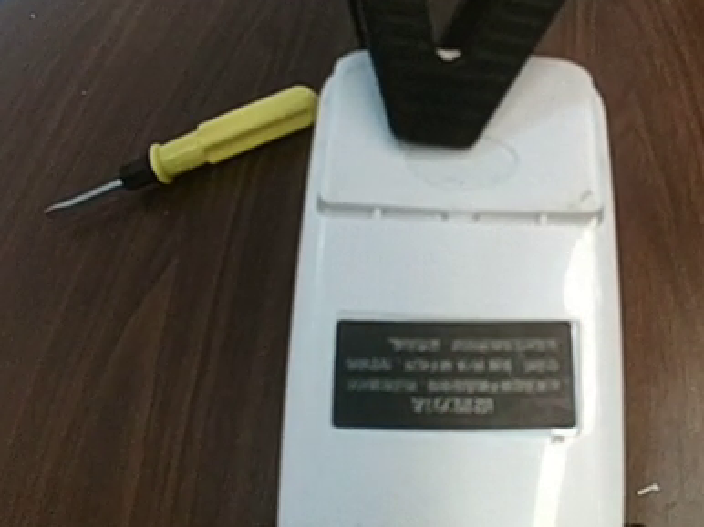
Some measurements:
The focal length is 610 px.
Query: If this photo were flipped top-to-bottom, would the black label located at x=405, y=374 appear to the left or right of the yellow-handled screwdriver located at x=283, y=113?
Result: right
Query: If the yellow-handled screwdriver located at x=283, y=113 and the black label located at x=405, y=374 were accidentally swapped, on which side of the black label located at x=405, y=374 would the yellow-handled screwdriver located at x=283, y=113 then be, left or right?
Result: right
